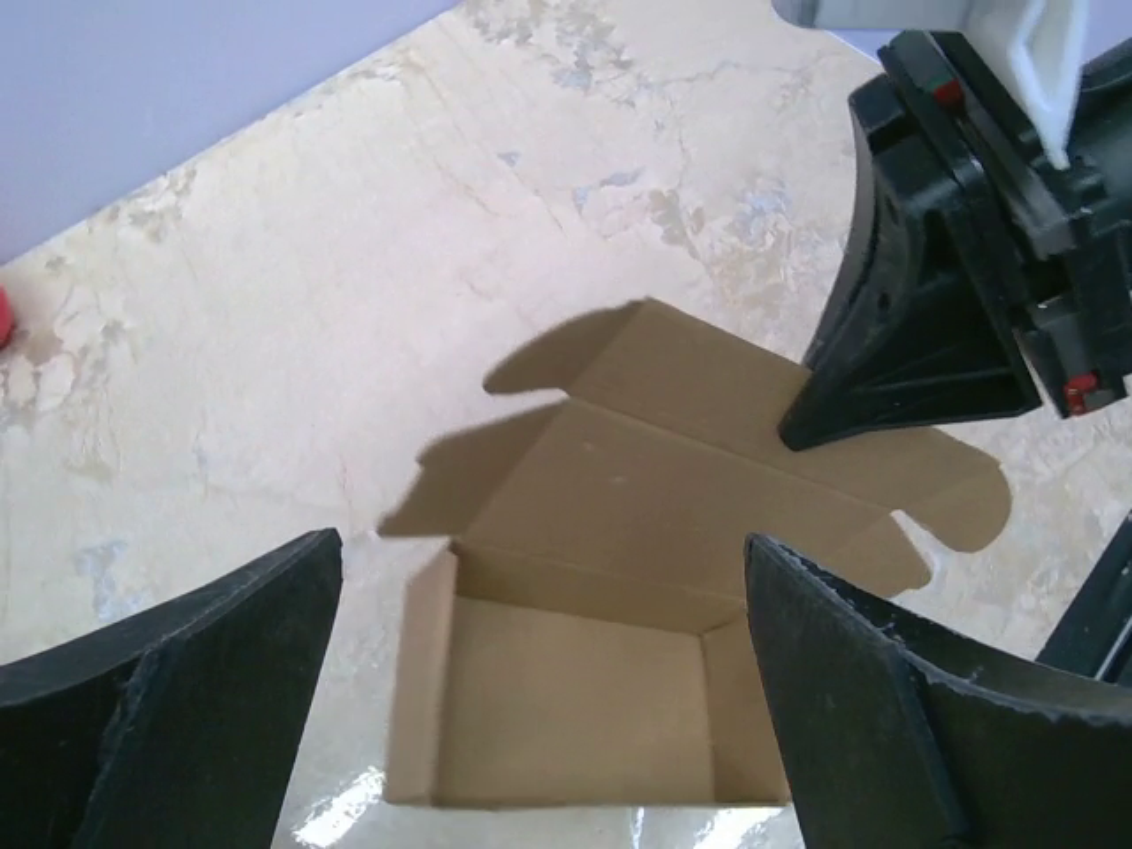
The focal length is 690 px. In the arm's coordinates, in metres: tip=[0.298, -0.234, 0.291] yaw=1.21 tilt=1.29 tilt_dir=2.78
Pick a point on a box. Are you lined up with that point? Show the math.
Box: pixel (579, 671)
Going straight down, the gripper lands at: (547, 663)
Error right in the image ≈ 0.016 m
Error up in the image ≈ -0.003 m
Image right, in the arm's axes = (cos(yaw), sin(yaw)) = (cos(1.21), sin(1.21)) = (0.353, 0.936)
Image up, in the arm's axes = (-sin(yaw), cos(yaw)) = (-0.936, 0.353)
Move = error right × image right + error up × image up = 0.016 × (0.353, 0.936) + (-0.003) × (-0.936, 0.353) = (0.008, 0.014) m
Goal = tip + move = (0.298, -0.234) + (0.008, 0.014) = (0.306, -0.220) m
Distance to move = √(0.008² + 0.014²) = 0.016 m
Lined up (within 0.02 m)? 0.016 < 0.02, so yes
